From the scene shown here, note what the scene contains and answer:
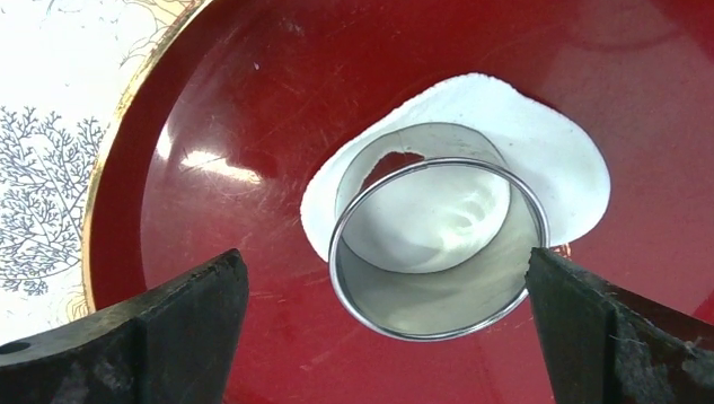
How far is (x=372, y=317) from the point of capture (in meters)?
0.164

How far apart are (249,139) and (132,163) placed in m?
0.037

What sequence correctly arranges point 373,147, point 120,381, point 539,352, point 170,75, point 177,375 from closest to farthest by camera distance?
point 120,381, point 177,375, point 170,75, point 373,147, point 539,352

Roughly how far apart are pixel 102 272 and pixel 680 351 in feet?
0.545

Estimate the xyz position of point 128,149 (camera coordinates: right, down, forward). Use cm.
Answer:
(-6.9, -1.6, 15.1)

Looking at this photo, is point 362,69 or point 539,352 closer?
point 362,69

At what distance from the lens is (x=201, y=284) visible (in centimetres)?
11.6

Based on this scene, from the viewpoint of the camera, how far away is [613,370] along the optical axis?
0.090 meters

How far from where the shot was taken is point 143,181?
171 millimetres

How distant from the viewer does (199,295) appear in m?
0.115

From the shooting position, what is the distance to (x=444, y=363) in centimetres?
23.4

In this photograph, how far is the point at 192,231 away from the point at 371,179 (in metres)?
0.074

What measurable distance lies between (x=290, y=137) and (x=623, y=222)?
140mm

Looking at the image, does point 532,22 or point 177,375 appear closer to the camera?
point 177,375

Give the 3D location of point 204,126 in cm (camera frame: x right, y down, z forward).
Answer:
(-5.0, -2.5, 16.5)

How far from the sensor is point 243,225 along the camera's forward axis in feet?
0.611

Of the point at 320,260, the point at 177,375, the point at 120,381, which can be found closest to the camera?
the point at 120,381

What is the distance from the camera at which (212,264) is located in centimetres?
13.0

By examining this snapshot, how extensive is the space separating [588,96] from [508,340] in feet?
0.394

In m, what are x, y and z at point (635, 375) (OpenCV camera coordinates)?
(0.048, 0.030, 0.081)

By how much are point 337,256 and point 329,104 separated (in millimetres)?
51

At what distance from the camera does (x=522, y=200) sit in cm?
16.9
